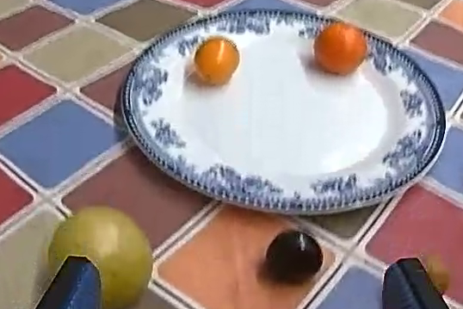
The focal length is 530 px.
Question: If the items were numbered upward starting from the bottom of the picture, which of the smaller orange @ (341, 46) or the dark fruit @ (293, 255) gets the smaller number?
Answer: the dark fruit

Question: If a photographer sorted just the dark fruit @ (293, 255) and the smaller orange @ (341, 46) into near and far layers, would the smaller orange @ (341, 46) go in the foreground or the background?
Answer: the background

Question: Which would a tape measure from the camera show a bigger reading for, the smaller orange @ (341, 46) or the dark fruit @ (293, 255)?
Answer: the smaller orange

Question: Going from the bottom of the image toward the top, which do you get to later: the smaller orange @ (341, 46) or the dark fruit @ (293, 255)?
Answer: the smaller orange

